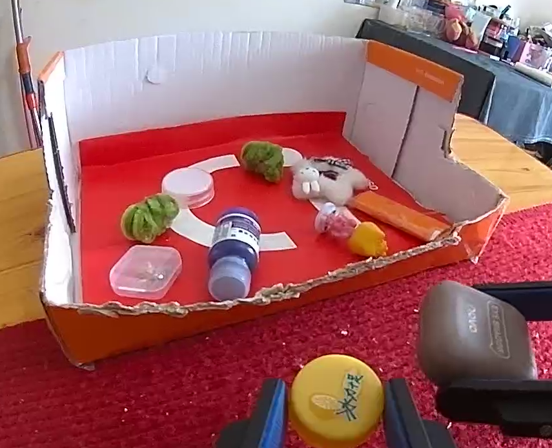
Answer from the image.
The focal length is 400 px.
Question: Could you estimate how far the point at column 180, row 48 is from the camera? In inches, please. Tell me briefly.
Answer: It's about 11.8 in away.

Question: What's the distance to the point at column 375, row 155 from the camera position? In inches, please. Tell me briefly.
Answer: Around 14.4 in.

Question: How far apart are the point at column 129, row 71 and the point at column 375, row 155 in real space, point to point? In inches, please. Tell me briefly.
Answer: 9.2 in or so.

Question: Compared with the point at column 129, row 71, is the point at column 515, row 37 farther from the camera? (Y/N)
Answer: Y

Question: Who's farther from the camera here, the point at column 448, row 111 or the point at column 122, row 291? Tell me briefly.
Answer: the point at column 448, row 111

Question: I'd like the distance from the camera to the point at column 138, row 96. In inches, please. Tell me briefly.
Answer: It's 12.0 in away.

